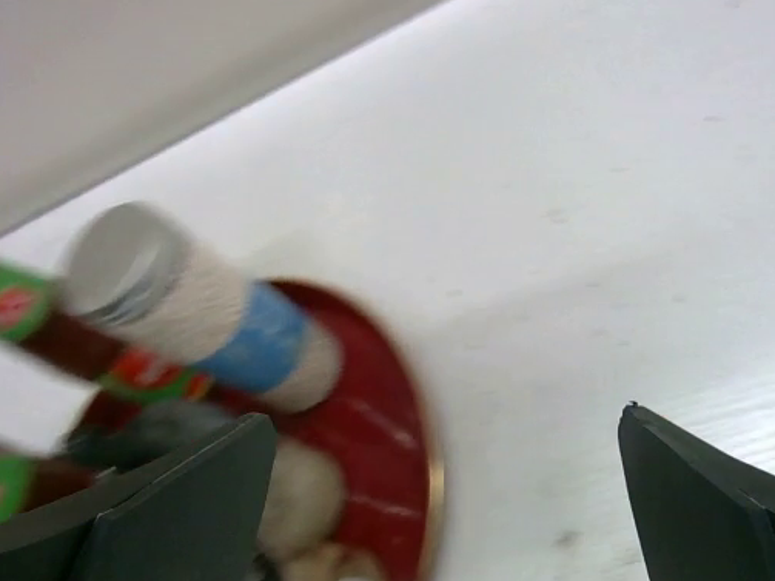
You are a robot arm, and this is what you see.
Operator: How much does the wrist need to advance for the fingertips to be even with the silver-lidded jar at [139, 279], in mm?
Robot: 106 millimetres.
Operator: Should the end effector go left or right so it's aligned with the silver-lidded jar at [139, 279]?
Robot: Left.
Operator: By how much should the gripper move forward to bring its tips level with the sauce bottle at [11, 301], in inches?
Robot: 5.1 inches.
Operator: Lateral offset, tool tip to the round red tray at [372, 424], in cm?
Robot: 4.9 centimetres to the left.
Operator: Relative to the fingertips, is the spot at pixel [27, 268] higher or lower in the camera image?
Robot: Higher.
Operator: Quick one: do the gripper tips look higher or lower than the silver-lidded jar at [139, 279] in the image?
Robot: Lower.
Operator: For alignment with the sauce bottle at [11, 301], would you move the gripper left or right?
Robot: Left.
